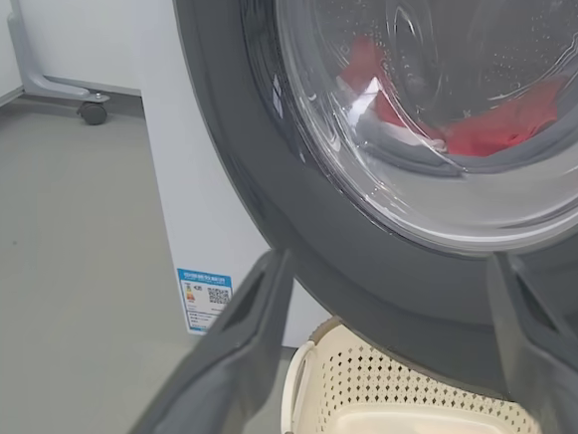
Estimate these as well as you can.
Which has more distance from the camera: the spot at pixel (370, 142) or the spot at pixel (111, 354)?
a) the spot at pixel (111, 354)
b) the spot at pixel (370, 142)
a
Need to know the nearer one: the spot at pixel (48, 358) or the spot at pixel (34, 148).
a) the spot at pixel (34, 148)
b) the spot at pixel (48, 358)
b
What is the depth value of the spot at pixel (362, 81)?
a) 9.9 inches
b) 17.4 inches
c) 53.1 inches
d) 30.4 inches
b
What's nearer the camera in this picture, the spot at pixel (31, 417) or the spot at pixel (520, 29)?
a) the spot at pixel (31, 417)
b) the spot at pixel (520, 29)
b
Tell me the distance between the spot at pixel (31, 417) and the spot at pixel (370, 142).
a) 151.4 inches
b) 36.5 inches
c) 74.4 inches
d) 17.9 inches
d
